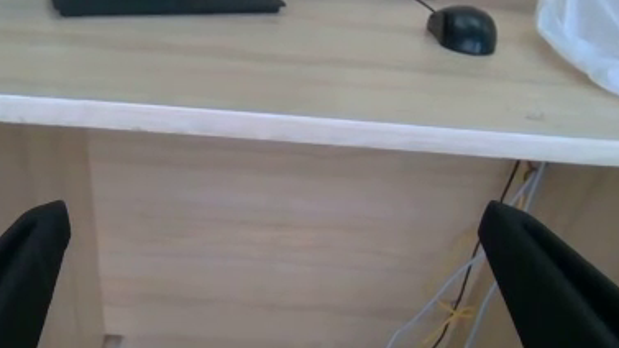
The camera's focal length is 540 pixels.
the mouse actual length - 6.7cm.
